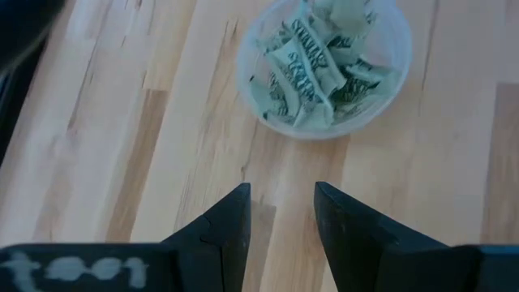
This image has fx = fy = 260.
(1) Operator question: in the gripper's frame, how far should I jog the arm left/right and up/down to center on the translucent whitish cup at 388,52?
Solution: right: 0.065 meters / up: 0.056 meters
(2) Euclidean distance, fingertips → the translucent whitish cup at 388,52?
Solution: 0.111 meters
